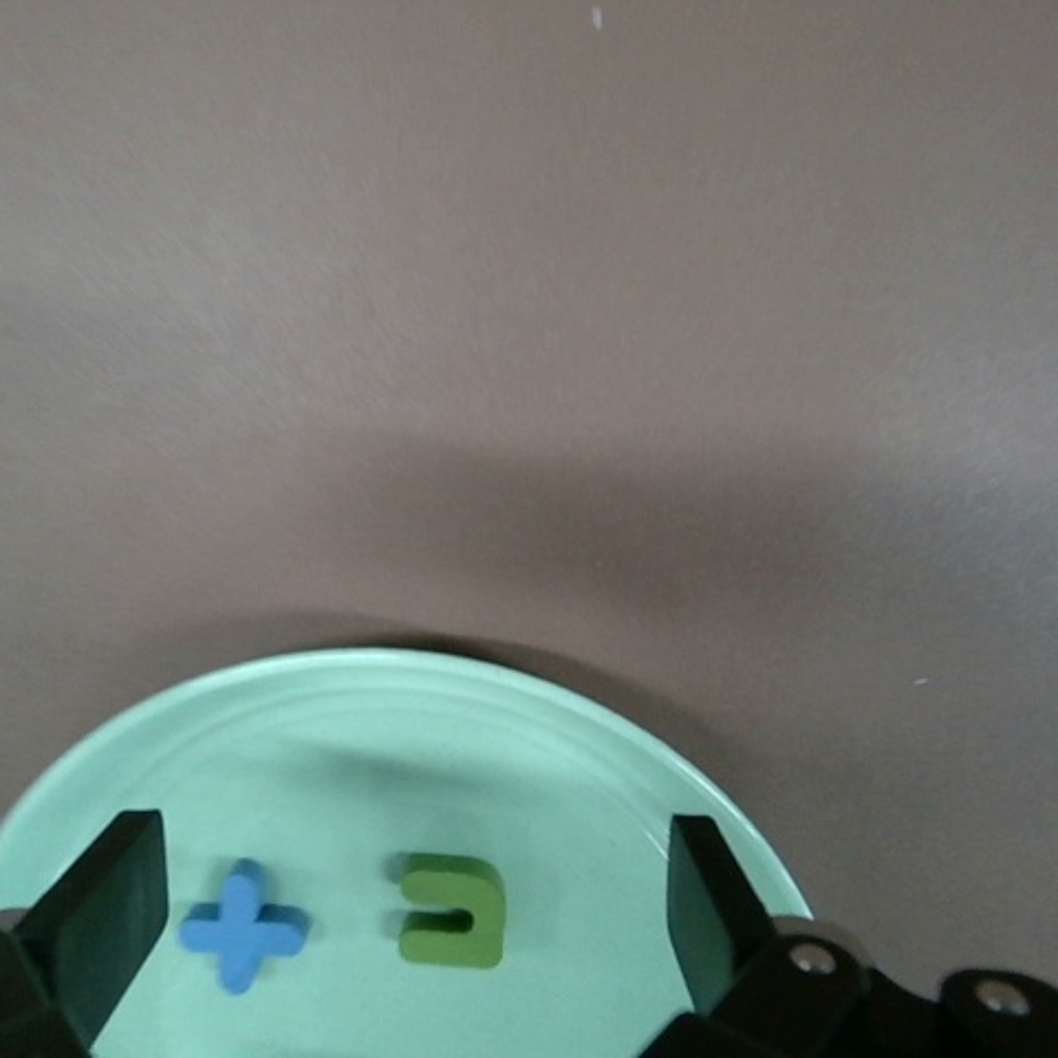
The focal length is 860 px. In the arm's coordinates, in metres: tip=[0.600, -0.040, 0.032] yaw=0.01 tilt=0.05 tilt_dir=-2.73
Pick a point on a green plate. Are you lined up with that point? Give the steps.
Green plate: at (378, 752)
Going straight down, the gripper lands at: (431, 792)
Offset right in the picture ≈ -0.012 m
Offset up in the picture ≈ 0.010 m
Picture right, in the arm's axes = (cos(yaw), sin(yaw)) = (cos(0.01), sin(0.01)) = (1.000, 0.010)
Picture up, in the arm's axes = (-sin(yaw), cos(yaw)) = (-0.010, 1.000)
Move = offset right × picture right + offset up × picture up = -0.012 × (1.000, 0.010) + 0.010 × (-0.010, 1.000) = (-0.012, 0.010) m
Target = tip + move = (0.600, -0.040) + (-0.012, 0.010) = (0.588, -0.030) m
Length of the move = √((-0.012)² + 0.010²) = 0.016 m
Lined up (within 0.02 m)? 0.016 < 0.02, so yes
